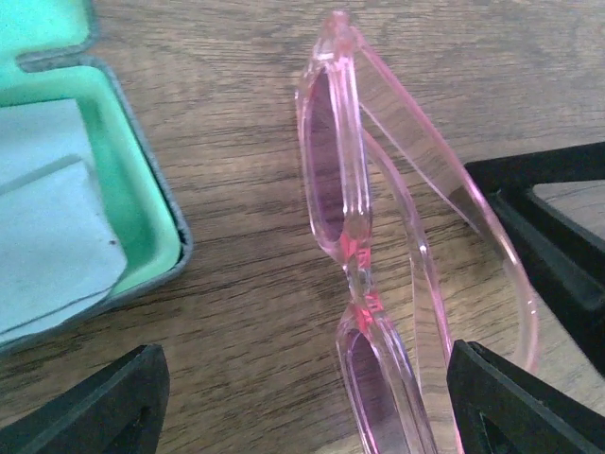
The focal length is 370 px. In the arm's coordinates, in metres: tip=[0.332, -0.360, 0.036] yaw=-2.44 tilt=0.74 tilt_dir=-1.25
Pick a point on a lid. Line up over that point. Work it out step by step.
Lid: pixel (34, 26)
Spot straight below the gripper: (283, 356)
Gap right in the picture ≈ -0.072 m
Gap up in the picture ≈ 0.083 m
Picture right, in the arm's axes = (cos(yaw), sin(yaw)) = (cos(-2.44), sin(-2.44)) = (-0.764, -0.645)
Picture up, in the arm's axes = (-sin(yaw), cos(yaw)) = (0.645, -0.764)
Move = gap right × picture right + gap up × picture up = -0.072 × (-0.764, -0.645) + 0.083 × (0.645, -0.764) = (0.109, -0.017) m
Target = tip + move = (0.332, -0.360) + (0.109, -0.017) = (0.441, -0.377) m
Length of the move = √(0.109² + (-0.017)²) = 0.110 m
Lined up before moving (within 0.02 m)? 0.110 ≥ 0.02, so no
